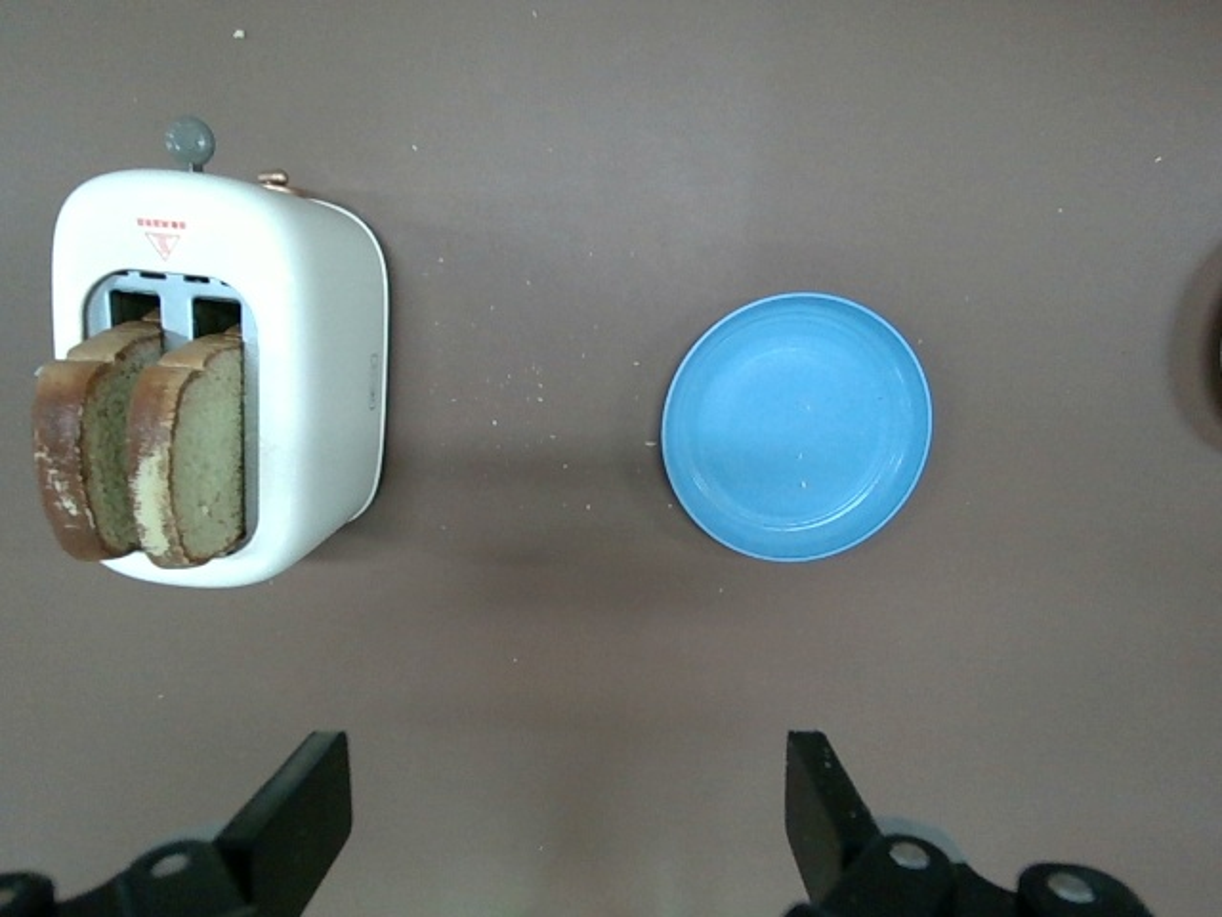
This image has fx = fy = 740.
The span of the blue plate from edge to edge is 19.7 cm.
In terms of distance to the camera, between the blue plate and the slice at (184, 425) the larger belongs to the blue plate.
